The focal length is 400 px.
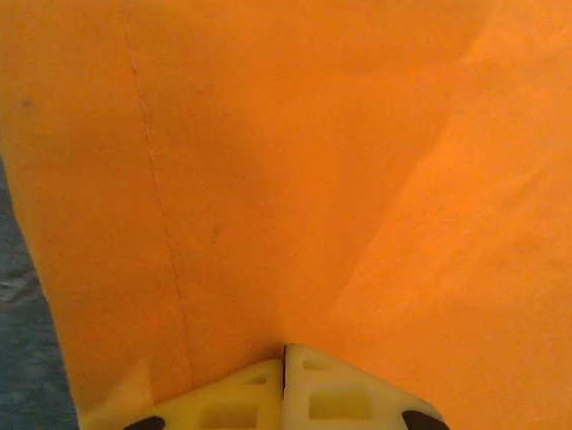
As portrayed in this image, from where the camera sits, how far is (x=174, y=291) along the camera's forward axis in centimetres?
8.7

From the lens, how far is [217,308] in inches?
3.51

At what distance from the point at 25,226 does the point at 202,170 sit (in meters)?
0.037

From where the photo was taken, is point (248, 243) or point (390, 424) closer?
point (390, 424)

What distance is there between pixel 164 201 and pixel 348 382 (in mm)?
54

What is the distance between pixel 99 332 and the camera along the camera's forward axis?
82 mm

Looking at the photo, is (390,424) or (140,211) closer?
(390,424)

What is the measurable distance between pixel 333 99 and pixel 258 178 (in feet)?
0.087

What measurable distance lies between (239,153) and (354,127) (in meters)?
0.030

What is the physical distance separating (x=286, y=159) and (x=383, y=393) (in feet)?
0.177

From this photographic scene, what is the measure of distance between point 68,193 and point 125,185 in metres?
0.011

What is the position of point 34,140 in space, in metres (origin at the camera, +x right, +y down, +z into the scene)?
(-0.050, -0.015, 0.078)

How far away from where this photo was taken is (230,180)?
0.090m

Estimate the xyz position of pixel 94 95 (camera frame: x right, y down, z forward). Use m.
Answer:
(-0.040, -0.025, 0.082)

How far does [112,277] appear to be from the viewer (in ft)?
0.272

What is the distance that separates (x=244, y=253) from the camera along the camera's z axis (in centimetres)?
9.1

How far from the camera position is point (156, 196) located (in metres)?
0.087

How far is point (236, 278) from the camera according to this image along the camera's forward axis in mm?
91

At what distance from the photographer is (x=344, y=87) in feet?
0.314

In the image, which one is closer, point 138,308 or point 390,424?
point 390,424

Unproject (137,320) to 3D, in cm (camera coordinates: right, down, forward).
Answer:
(-3.2, 2.3, 8.4)
